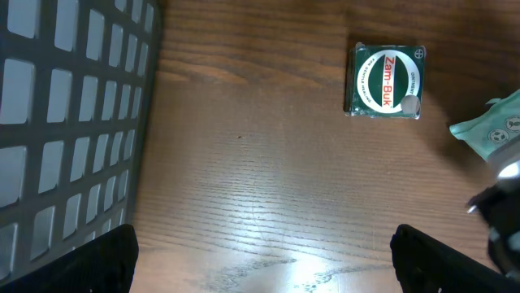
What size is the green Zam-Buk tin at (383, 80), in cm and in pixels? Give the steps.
Real size ~ 6.5 cm
Endpoints: (347, 79), (422, 83)
Size in the image = sqrt((422 - 347)**2 + (83 - 79)**2) = 75 px
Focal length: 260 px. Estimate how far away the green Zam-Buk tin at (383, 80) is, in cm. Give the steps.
Depth = focal length * real size / size in the image = 260 * 6.5 / 75 = 22.5 cm
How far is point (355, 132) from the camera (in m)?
0.263
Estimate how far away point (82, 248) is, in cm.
7.6
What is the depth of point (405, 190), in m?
0.265
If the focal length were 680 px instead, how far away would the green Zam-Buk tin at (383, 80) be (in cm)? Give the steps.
Depth = focal length * real size / size in the image = 680 * 6.5 / 75 = 58.9 cm
